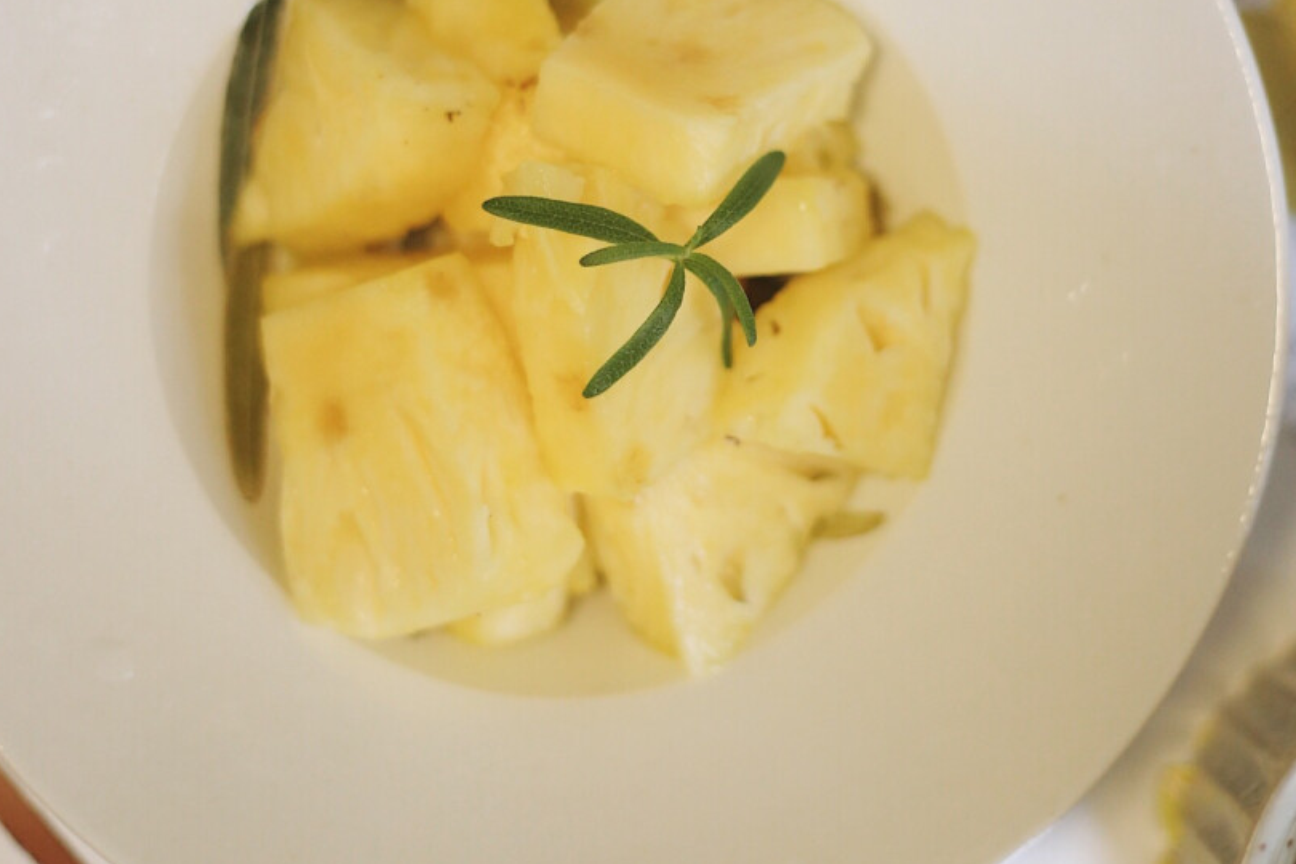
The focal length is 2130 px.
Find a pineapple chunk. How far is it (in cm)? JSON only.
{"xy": [408, 460], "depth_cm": 33.7}
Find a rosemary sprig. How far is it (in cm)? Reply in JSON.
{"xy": [655, 248], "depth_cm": 31.7}
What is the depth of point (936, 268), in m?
0.34
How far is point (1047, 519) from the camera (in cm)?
34.0
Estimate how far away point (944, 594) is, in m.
0.34
